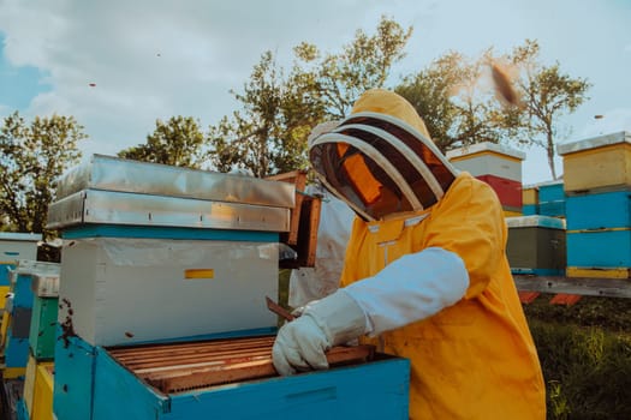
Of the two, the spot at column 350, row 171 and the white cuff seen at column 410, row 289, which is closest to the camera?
the white cuff seen at column 410, row 289
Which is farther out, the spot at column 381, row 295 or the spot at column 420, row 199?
the spot at column 420, row 199
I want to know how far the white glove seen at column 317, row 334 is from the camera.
~1.13 m
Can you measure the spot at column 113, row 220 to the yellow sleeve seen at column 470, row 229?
~0.80 m
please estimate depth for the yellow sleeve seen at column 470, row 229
~1.28 m
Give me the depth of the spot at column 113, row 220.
~1.36 m
